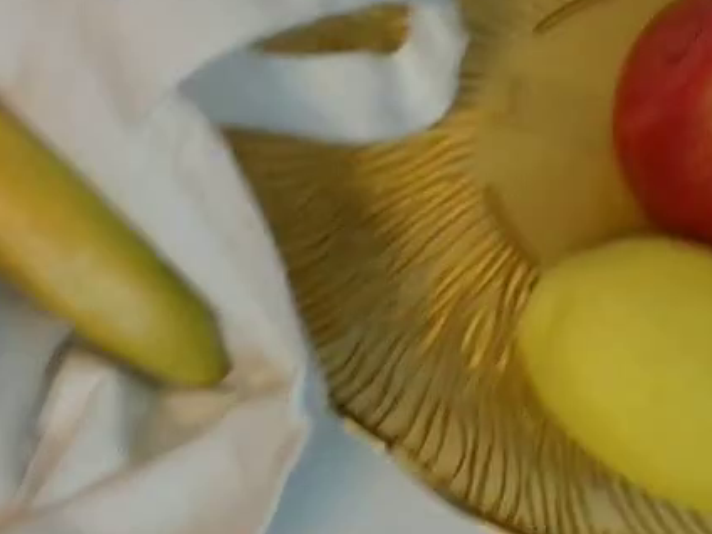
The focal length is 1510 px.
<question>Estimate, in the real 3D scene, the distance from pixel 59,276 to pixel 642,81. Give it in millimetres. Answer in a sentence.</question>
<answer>In the real scene, pixel 59,276 and pixel 642,81 are separated by 152 mm, point to point.</answer>
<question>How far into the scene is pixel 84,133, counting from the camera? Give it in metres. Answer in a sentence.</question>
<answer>Relative to the camera, pixel 84,133 sits at a depth of 0.373 m.</answer>
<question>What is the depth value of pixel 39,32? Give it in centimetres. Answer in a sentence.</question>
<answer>The depth of pixel 39,32 is 37.7 cm.</answer>
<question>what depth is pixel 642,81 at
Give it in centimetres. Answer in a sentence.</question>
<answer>From where the picture was taken, pixel 642,81 is about 38.1 cm away.</answer>
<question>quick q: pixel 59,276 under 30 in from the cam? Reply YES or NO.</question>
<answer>YES.</answer>
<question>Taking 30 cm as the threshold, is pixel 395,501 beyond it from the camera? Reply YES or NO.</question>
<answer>YES.</answer>
